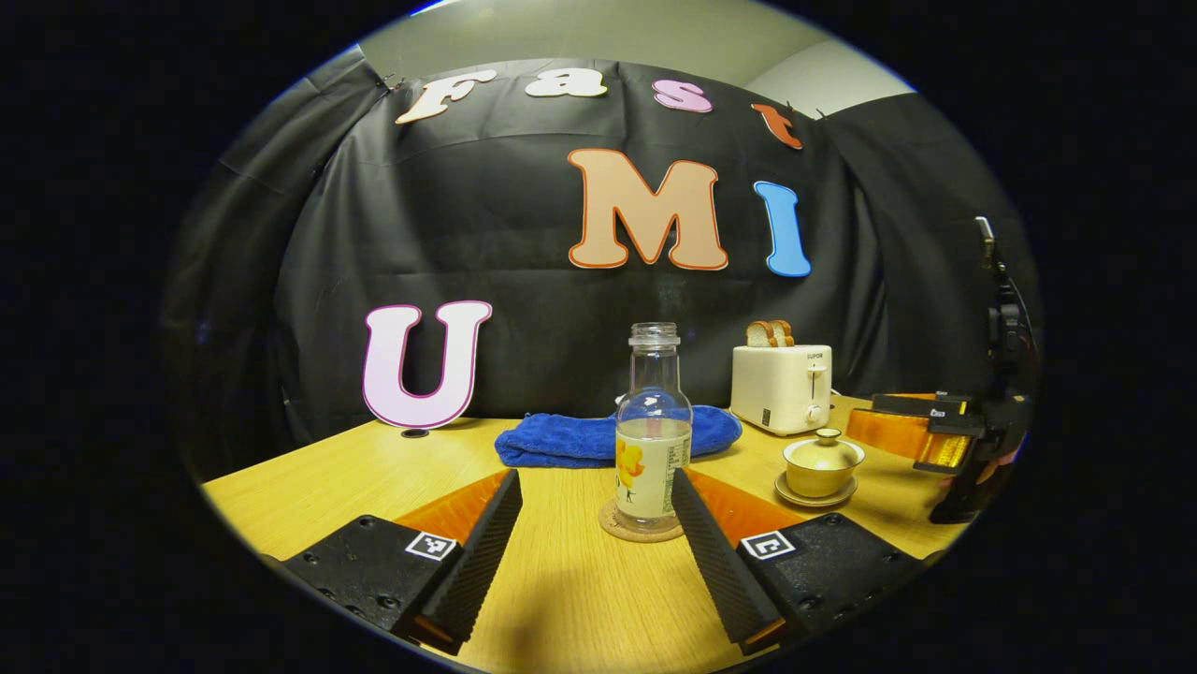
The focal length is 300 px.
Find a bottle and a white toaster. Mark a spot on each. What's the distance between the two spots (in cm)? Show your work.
Bottle: at (655, 417), depth ≈ 19.9 cm
White toaster: at (779, 373), depth ≈ 40.9 cm
Difference across the image ≈ 24.5 cm
Depth difference = 40.9 − 19.9 = 21.0 cm
Distance = √(difference across the image² + depth difference²) = √(24.5² + 21.0²) = 32.3 cm
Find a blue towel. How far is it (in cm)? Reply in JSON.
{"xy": [555, 441], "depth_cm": 37.3}
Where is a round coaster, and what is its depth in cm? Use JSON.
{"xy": [609, 522], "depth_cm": 21.9}
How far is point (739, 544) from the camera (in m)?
0.067
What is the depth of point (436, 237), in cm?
53.9
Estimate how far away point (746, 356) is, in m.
0.505
